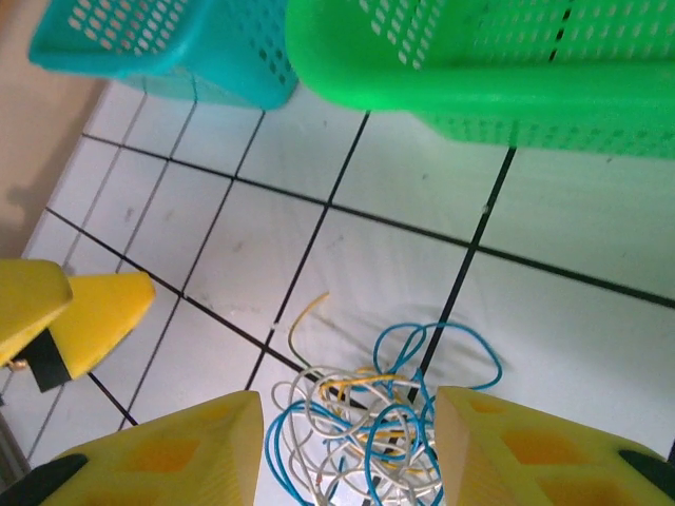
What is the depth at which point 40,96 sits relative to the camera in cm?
52.6

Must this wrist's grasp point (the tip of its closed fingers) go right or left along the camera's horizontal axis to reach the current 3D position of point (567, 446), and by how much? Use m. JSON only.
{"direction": "right", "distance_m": 0.035}

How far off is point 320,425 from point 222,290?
0.124m

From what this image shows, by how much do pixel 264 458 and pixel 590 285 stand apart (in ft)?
0.643

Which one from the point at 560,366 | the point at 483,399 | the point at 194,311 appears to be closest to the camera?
the point at 483,399

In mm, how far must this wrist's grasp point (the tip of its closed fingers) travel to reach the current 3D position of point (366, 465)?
102

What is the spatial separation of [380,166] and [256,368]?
0.149 m

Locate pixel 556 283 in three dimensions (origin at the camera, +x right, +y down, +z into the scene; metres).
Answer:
(0.099, 0.012, 0.187)

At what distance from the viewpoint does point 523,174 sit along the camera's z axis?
0.210 meters

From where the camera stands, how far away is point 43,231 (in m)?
0.489

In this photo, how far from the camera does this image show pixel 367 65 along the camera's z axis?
202 millimetres

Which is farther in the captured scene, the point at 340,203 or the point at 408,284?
the point at 340,203

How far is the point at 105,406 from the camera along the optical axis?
1.092 ft

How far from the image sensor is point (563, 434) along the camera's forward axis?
2.68 inches

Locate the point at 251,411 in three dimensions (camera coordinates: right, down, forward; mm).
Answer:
(-17, 31, 84)

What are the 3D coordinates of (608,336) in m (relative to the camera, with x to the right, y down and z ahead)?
(0.113, 0.033, 0.172)

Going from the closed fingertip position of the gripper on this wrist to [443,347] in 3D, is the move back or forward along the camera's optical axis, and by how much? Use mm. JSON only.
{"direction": "forward", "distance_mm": 113}

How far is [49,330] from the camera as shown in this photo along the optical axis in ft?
0.695

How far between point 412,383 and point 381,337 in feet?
0.096

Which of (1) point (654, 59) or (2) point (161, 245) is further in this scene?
(2) point (161, 245)

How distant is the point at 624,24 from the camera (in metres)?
0.200

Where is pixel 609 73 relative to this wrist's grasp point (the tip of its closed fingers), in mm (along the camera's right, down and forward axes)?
(68, -82, 13)

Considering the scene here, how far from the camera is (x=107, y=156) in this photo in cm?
45.7

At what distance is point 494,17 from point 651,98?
0.173 metres

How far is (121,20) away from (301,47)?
0.324 meters

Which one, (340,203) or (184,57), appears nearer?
(184,57)

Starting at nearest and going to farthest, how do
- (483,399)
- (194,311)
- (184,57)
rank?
(483,399) → (184,57) → (194,311)
